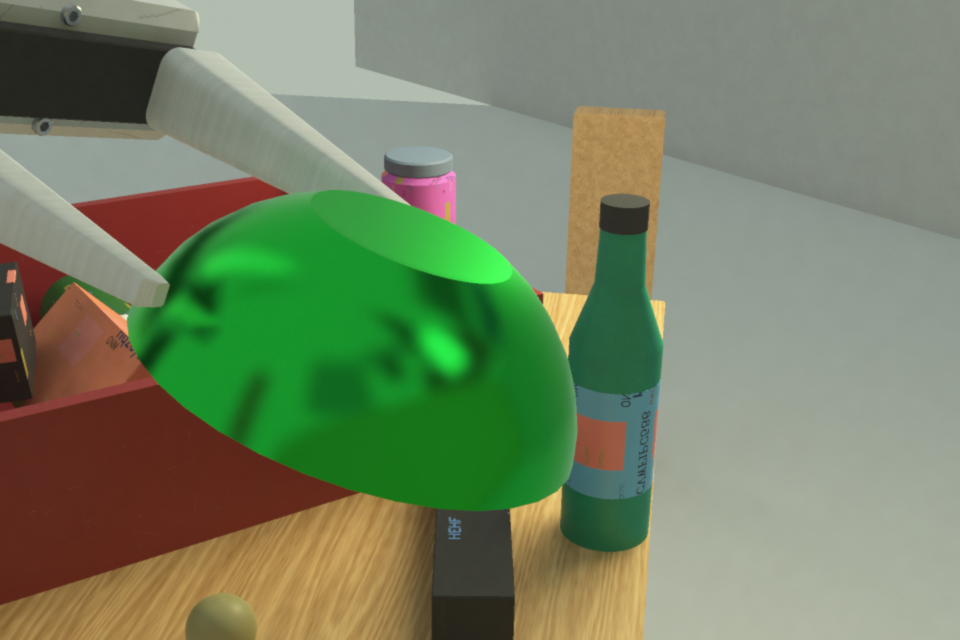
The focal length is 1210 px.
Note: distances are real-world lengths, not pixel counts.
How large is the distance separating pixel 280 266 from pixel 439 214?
93.6 cm

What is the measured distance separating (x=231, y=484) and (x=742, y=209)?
3396 millimetres

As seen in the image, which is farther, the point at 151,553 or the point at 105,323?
the point at 105,323

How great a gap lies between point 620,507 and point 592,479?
27 mm

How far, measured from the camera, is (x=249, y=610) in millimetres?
679

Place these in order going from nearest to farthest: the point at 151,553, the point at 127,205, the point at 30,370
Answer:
1. the point at 151,553
2. the point at 30,370
3. the point at 127,205

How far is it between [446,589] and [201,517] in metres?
0.20

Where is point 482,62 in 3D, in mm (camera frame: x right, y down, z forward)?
(11, -1142, 5372)

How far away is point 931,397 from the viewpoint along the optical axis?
2.70m

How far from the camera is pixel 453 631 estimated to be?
2.263ft

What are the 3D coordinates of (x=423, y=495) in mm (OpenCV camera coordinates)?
(-9, 27, 185)

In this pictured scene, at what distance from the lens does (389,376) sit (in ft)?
0.60

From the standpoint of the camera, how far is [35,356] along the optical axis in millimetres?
894

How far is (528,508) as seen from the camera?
0.84m

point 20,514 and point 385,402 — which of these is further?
point 20,514

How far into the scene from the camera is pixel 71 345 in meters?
0.87

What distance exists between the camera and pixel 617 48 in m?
4.70
